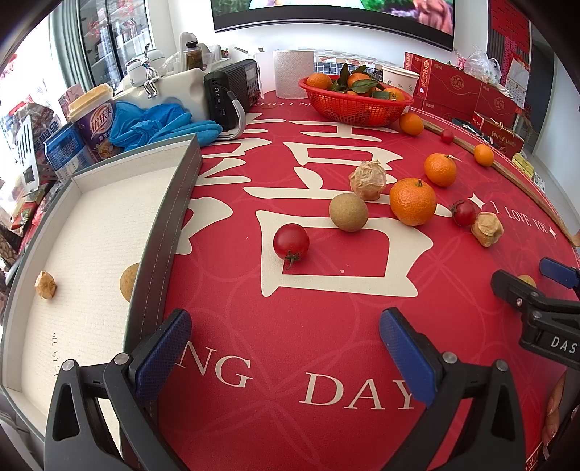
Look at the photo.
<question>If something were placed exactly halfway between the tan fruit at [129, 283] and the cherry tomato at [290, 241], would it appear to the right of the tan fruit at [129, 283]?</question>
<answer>yes</answer>
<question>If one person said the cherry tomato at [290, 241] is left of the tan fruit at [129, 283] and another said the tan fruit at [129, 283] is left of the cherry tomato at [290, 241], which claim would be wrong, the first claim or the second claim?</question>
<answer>the first claim</answer>
